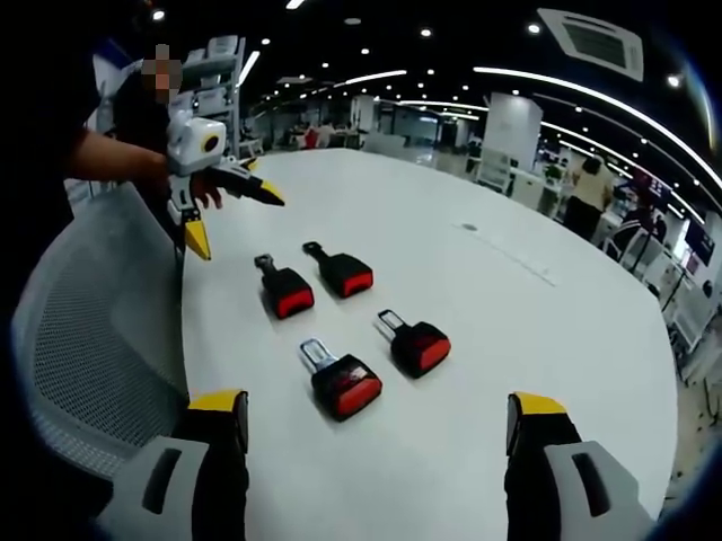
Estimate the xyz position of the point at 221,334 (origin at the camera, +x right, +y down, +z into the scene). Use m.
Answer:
(-0.180, 0.065, 0.249)

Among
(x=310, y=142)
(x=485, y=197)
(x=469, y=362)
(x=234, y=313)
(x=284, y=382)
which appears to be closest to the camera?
(x=284, y=382)

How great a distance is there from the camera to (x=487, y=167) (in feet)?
7.721

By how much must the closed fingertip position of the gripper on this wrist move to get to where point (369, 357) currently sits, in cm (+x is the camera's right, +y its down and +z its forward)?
(-0.4, 2.1, 12.2)

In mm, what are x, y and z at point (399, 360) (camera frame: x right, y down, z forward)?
(32, 83, 242)

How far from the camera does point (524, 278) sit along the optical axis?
0.402 m

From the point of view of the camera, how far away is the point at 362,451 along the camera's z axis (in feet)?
0.545

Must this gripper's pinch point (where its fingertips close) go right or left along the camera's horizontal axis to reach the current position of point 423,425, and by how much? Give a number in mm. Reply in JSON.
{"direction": "right", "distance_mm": 46}

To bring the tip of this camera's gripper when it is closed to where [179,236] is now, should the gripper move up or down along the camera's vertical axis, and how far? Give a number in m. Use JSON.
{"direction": "up", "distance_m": 0.117}

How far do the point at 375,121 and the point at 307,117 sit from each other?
6.371ft

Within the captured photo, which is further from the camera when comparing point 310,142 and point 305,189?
point 310,142

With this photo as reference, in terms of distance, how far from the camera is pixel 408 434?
0.181 m

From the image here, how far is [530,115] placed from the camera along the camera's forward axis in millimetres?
3340

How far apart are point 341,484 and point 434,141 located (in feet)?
21.523

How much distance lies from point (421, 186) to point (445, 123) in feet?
19.423

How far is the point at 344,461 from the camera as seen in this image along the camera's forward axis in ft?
0.516

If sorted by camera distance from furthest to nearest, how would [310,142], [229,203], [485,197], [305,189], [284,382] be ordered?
[310,142], [485,197], [305,189], [229,203], [284,382]

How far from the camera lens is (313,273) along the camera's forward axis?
36.1 cm

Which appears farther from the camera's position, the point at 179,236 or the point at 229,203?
the point at 229,203

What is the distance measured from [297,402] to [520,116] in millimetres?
5959

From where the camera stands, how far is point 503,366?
0.797 ft

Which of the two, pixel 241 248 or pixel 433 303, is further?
pixel 241 248

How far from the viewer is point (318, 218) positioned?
0.533 metres

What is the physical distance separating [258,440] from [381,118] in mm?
6803

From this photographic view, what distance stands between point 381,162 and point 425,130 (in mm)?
5425

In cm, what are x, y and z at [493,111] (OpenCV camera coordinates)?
(281.4, -385.3, 387.8)

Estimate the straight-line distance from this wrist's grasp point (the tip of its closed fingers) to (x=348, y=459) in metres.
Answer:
0.096
